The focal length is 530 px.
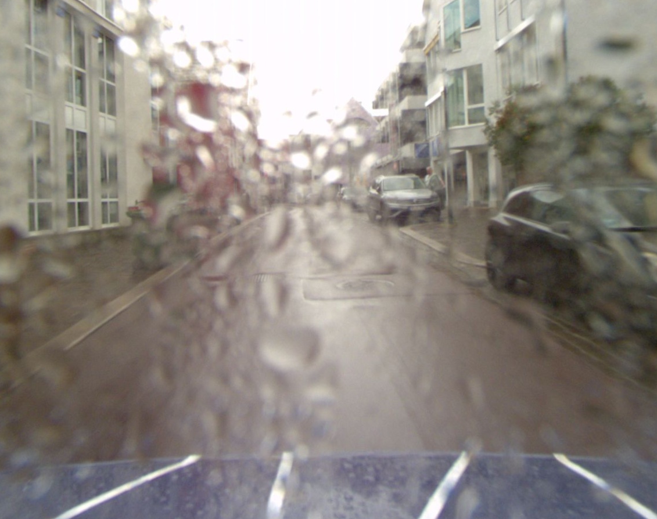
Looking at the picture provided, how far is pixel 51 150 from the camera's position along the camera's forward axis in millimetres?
12224

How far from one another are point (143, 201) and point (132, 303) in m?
10.5

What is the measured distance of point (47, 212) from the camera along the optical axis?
12.4 meters

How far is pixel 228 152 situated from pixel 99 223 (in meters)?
19.9

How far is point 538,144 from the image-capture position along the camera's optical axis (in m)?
15.0

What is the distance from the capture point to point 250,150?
42462mm

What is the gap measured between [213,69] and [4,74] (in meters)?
25.4

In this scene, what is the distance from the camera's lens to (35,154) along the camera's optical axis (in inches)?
456

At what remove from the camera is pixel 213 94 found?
3292 centimetres

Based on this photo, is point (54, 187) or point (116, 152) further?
point (116, 152)

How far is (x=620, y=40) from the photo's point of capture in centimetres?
1707

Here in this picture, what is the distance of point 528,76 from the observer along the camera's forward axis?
18.9 m

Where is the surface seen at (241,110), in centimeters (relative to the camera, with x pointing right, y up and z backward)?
(-673, 1136, -3879)

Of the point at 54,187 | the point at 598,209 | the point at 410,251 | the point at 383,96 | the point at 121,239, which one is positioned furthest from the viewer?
the point at 383,96

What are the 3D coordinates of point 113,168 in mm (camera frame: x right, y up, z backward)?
(-6782, 2828, -15824)

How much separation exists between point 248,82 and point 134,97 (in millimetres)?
25466

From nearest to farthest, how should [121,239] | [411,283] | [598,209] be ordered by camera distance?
[598,209] → [411,283] → [121,239]

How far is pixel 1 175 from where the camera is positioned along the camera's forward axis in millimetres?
10155

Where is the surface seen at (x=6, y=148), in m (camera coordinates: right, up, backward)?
(-6.72, 2.28, -10.28)

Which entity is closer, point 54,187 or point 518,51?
point 54,187

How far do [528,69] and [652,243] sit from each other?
16.1m

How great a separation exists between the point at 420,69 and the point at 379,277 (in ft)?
110

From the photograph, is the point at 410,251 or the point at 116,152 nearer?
the point at 410,251
